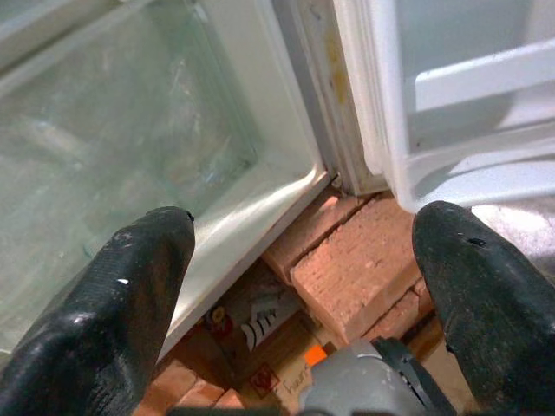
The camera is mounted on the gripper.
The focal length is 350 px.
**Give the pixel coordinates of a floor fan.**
I'd need a view that shows the floor fan, and this one doesn't.

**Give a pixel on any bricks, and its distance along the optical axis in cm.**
364,269, 39.2 centimetres

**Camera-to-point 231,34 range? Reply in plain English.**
Point 231,34 is at a depth of 33.6 centimetres.

